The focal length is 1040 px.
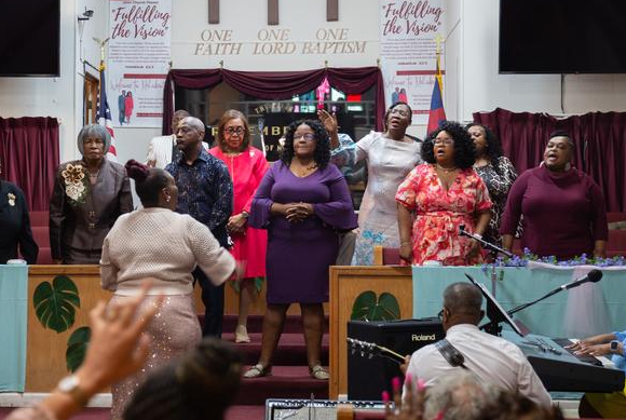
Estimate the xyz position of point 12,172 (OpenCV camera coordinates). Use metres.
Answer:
(-3.09, -0.39, 10.53)

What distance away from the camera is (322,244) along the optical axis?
19.5 feet

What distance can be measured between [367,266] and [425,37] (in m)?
6.73

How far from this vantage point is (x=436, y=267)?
582 centimetres

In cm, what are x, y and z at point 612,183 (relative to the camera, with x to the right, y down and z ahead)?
(302, -28, 1060)

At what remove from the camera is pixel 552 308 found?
19.5 feet

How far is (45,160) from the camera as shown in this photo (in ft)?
34.6

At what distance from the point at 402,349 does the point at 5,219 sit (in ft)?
8.81

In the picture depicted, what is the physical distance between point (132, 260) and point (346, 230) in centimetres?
189

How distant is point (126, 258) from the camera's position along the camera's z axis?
4362 millimetres

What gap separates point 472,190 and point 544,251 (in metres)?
0.75

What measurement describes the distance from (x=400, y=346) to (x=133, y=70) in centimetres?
819

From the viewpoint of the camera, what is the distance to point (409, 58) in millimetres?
12454

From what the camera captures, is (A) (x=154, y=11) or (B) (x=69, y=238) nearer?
(B) (x=69, y=238)

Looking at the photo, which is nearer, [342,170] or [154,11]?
[342,170]

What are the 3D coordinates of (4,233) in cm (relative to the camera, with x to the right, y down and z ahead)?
(-189, 15, 629)

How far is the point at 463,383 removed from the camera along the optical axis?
9.27ft

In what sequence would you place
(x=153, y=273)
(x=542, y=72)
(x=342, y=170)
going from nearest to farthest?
(x=153, y=273)
(x=342, y=170)
(x=542, y=72)

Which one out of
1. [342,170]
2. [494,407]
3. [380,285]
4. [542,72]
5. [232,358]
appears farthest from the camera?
[542,72]

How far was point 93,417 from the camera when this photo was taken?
5717mm

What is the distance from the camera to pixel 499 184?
681 centimetres

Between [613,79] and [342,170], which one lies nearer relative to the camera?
[342,170]

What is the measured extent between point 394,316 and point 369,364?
0.62 meters
